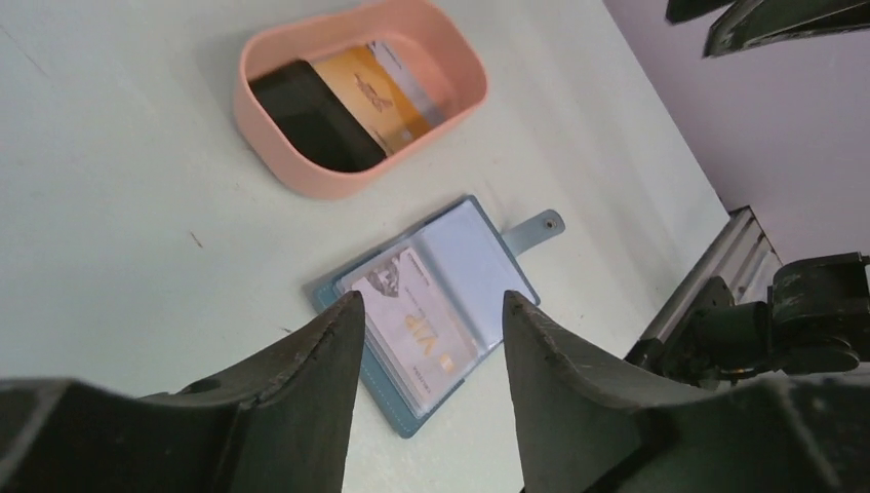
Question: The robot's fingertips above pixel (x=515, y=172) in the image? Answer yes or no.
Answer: No.

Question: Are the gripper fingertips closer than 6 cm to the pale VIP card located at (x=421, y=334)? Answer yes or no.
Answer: no

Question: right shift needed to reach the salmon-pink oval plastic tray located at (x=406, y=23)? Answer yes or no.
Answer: no

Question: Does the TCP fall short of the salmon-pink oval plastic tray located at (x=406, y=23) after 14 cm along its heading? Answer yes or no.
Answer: yes

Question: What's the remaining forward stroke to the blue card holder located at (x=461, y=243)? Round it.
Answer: About 5 in, forward only.

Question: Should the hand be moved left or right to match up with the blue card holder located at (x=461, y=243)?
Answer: Right, as far as I can tell.

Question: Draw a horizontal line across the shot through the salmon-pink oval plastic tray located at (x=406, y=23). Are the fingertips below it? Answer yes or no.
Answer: Yes.

